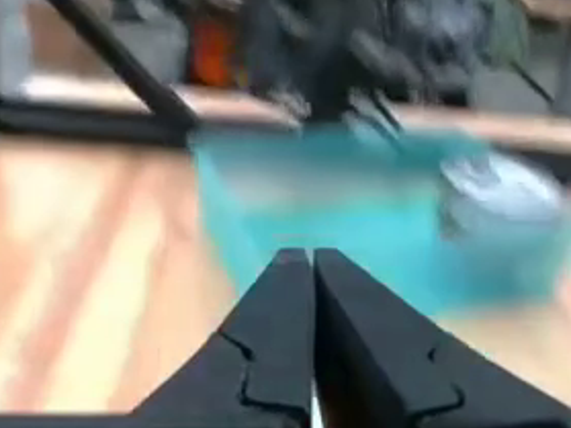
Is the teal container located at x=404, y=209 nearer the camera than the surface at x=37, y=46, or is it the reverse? The teal container located at x=404, y=209
